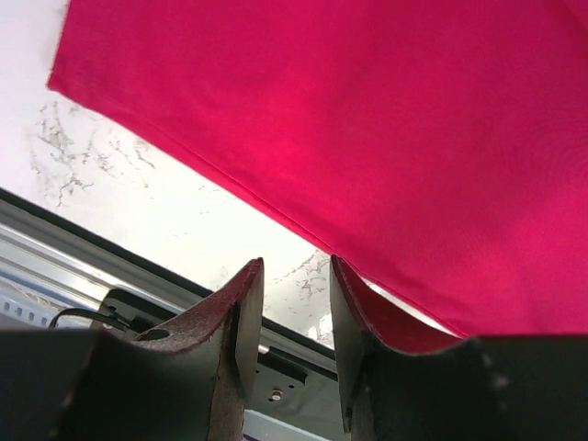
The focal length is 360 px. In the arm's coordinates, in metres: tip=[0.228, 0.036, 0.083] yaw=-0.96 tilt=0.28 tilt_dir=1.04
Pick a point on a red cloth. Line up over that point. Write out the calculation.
Red cloth: pixel (409, 133)
Where the gripper would land: (311, 178)
Gap right in the image ≈ 0.050 m
Gap up in the image ≈ 0.030 m
Image right, in the arm's axes = (cos(yaw), sin(yaw)) = (cos(-0.96), sin(-0.96)) = (0.574, -0.819)
Image up, in the arm's axes = (-sin(yaw), cos(yaw)) = (0.819, 0.574)
Move = gap right × image right + gap up × image up = 0.050 × (0.574, -0.819) + 0.030 × (0.819, 0.574) = (0.053, -0.024) m
Goal = tip + move = (0.228, 0.036) + (0.053, -0.024) = (0.281, 0.012) m
Length of the move = √(0.053² + (-0.024)²) = 0.058 m
Lined up before moving (within 0.02 m)? 0.058 ≥ 0.02, so no
